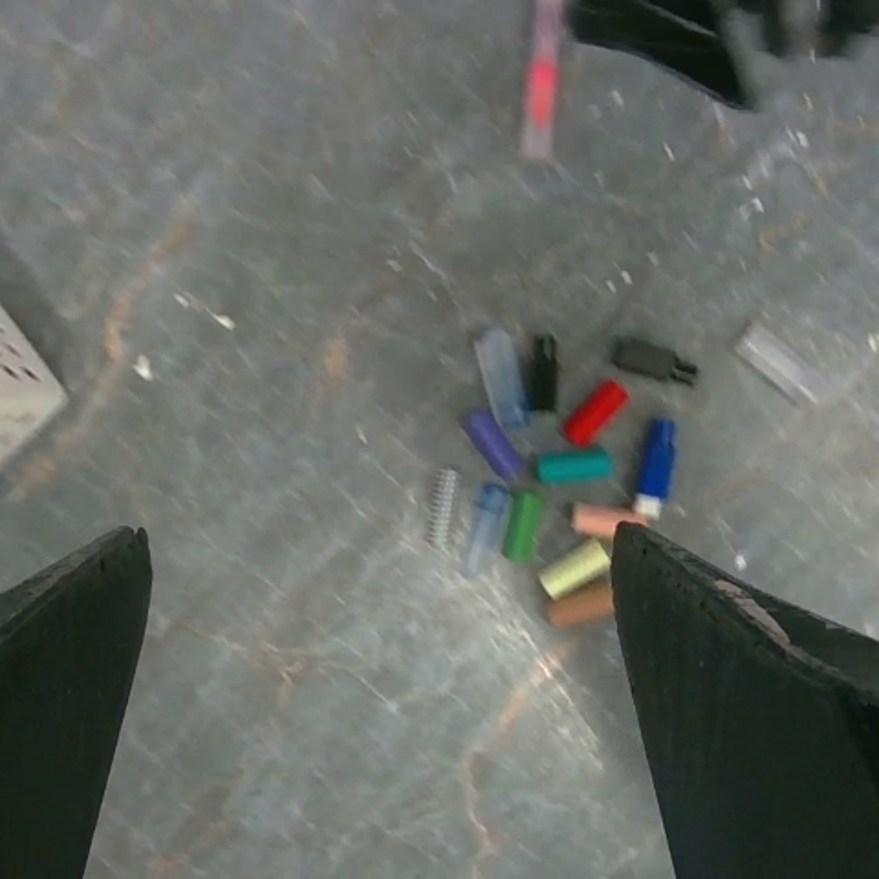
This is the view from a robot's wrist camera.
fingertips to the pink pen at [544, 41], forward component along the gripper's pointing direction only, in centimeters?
Ignoring sideways offset, the pink pen at [544, 41] is ahead of the fingertips along the gripper's pointing direction by 27.2 centimeters.
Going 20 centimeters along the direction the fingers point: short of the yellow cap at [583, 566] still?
No.
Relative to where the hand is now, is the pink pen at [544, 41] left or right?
With respect to the fingers, the pink pen at [544, 41] is located on the right.
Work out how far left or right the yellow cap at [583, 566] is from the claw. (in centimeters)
Measured left/right from the fingertips, the yellow cap at [583, 566] sits 8.8 centimeters to the right.
